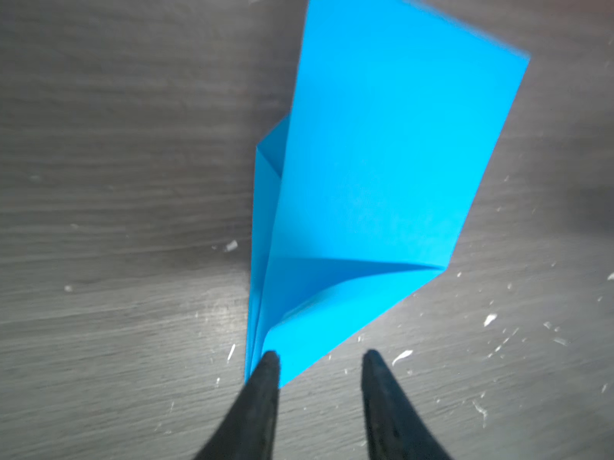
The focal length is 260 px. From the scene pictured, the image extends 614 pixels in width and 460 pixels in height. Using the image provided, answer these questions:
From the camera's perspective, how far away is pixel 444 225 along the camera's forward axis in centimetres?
12.8

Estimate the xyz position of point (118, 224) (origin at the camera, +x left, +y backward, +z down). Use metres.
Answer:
(0.087, -0.123, -0.003)

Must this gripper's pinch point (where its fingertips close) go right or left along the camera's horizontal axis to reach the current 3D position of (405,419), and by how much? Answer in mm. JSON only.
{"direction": "right", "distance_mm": 21}

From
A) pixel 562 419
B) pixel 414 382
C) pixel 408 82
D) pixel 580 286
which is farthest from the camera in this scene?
pixel 562 419

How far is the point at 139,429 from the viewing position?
0.15 meters

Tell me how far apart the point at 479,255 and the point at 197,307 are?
18.3cm

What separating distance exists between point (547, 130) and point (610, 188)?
88mm

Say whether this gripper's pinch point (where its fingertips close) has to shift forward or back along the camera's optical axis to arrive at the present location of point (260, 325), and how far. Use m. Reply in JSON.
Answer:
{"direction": "forward", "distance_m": 0.025}

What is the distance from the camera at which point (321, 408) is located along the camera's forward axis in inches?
6.71

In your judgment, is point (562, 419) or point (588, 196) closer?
point (588, 196)

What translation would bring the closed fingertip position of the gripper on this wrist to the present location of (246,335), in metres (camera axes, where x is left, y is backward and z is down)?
(0.035, -0.045, 0.005)

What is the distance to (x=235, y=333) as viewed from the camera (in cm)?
14.7

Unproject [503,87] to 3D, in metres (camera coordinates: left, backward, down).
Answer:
(-0.086, -0.106, -0.058)

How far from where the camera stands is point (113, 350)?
0.14 metres

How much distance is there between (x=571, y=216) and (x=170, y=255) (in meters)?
0.28

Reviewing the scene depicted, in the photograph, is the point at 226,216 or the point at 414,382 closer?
the point at 226,216

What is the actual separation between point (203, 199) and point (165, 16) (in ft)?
0.25

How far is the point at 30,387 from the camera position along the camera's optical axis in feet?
0.43

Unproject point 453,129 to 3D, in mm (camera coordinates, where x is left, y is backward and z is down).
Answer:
(-65, -109, -42)

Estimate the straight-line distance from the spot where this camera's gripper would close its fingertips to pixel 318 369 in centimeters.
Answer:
7.6

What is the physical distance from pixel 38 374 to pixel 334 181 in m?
0.16

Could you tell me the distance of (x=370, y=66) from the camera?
0.306ft

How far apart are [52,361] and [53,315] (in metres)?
0.02

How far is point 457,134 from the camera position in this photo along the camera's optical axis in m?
0.11

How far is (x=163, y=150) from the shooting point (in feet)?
0.40

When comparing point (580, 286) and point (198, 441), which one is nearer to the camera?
point (198, 441)

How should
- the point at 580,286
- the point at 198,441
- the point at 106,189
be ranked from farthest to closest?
1. the point at 580,286
2. the point at 198,441
3. the point at 106,189
